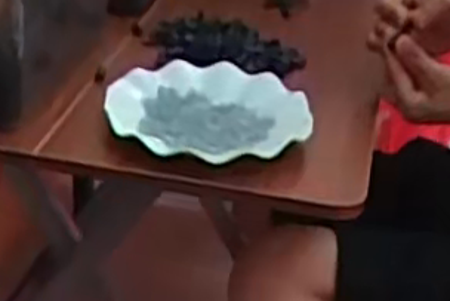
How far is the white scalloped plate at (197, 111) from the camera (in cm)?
82.8
